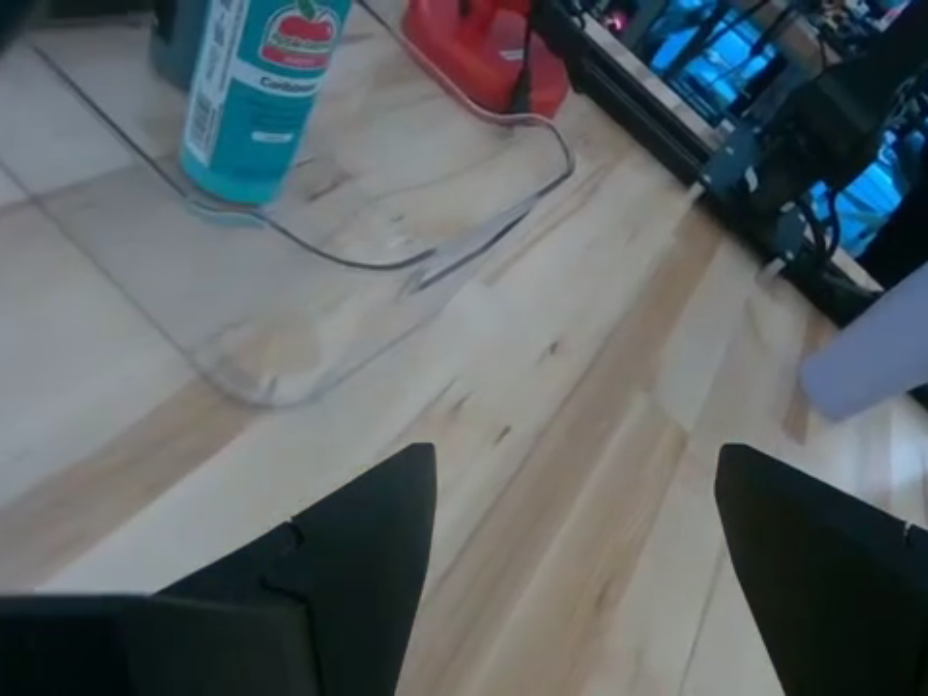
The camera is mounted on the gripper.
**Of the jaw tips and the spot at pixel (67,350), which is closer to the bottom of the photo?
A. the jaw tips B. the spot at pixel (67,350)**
A

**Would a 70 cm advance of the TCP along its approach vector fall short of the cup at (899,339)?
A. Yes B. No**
B

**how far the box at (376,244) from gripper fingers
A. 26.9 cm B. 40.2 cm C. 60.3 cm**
A

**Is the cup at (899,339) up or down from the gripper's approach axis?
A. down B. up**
A

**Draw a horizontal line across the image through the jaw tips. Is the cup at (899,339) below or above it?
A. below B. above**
B

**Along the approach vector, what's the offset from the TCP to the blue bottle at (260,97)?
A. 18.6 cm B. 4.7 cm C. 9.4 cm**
A

